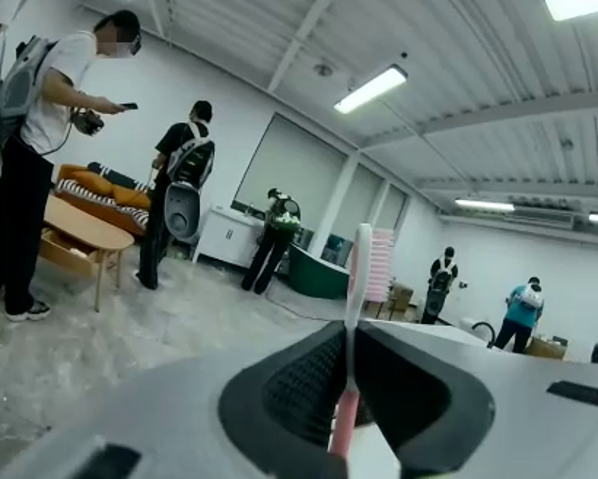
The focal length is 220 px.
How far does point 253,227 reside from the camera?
10.294 ft

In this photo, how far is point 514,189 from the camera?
2372 mm

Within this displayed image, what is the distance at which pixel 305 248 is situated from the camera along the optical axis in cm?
422.9

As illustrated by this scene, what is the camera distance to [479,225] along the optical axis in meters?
3.915

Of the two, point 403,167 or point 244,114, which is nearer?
point 244,114

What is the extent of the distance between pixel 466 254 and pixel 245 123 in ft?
17.268

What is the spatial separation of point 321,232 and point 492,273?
3728 mm

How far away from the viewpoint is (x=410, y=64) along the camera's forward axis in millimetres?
1590

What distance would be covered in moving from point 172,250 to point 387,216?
13.000ft

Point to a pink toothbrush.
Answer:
(350, 346)

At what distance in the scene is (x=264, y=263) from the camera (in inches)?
112.19

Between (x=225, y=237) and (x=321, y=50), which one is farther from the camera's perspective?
(x=225, y=237)

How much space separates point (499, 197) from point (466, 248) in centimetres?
155.4

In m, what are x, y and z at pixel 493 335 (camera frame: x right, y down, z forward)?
(1.311, 0.725, 1.118)

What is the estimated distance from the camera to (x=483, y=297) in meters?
3.600

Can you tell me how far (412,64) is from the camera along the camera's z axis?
1581 mm

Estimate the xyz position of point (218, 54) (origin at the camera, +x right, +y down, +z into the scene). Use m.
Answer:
(-1.360, -2.695, 2.672)

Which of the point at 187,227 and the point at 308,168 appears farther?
the point at 308,168
